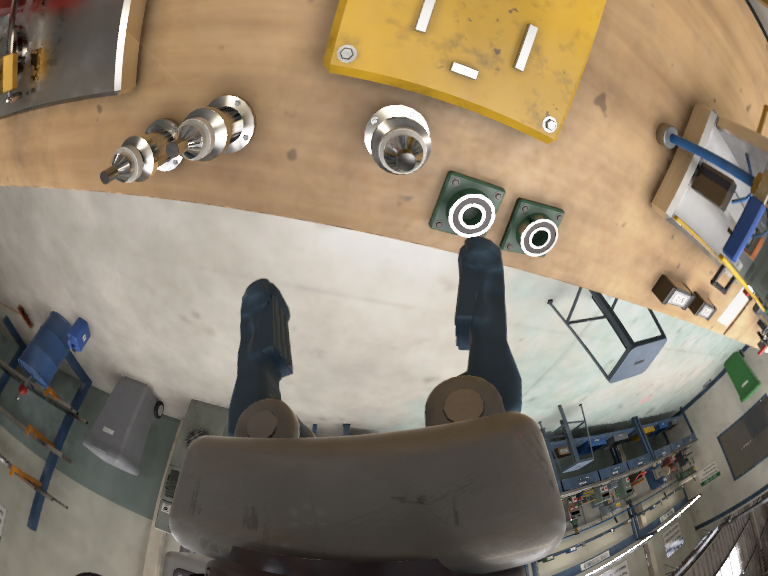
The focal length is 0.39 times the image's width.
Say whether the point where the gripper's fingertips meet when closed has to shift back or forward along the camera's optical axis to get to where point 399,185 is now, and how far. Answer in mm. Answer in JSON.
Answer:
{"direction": "forward", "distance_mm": 209}

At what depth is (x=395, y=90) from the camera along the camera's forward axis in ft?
0.864

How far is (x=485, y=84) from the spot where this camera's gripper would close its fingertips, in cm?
22.3

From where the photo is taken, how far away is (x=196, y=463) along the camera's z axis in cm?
4.5

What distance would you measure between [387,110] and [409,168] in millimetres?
112

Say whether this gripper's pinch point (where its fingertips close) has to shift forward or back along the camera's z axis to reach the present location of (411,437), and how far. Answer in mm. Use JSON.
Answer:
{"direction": "back", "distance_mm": 77}

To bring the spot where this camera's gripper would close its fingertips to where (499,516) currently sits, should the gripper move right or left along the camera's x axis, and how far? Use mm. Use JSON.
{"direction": "right", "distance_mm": 23}

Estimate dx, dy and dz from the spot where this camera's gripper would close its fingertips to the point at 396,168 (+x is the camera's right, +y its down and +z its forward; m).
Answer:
(0.017, -0.091, 0.106)

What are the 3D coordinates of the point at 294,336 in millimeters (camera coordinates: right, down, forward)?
(-540, 292, 1757)

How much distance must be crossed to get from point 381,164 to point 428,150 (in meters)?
0.044

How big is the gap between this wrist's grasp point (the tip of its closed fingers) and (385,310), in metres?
1.517

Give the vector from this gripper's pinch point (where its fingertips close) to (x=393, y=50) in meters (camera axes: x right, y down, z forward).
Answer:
(0.015, -0.196, 0.077)

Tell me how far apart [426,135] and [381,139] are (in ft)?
0.137

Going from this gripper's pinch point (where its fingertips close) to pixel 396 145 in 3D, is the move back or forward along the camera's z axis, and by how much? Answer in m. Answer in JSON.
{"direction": "forward", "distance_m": 0.092}

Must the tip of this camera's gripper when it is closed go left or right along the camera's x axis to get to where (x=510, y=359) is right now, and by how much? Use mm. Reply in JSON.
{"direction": "right", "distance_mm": 39}

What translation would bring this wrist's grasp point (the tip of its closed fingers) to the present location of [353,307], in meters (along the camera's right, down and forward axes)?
(-0.157, 0.109, 1.493)

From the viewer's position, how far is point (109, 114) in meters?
0.231

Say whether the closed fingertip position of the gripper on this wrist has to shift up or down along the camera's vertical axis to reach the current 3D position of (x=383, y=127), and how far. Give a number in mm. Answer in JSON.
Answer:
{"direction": "up", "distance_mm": 133}

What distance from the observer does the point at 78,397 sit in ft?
6.779

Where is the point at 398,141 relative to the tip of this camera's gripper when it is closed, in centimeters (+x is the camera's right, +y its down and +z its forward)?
(1.8, -10.9, 9.1)
